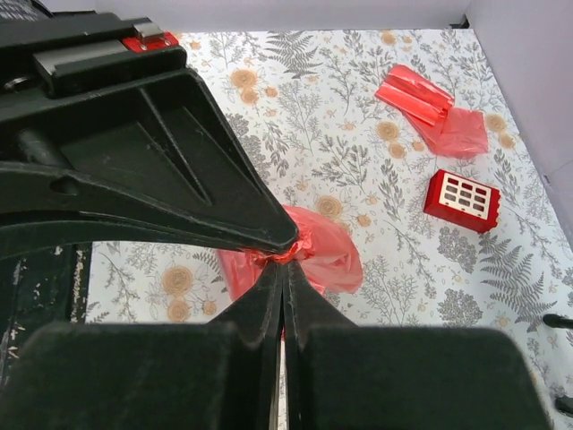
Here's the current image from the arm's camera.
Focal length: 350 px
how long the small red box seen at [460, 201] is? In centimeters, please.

10.5

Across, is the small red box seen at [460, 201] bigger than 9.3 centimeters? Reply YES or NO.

NO

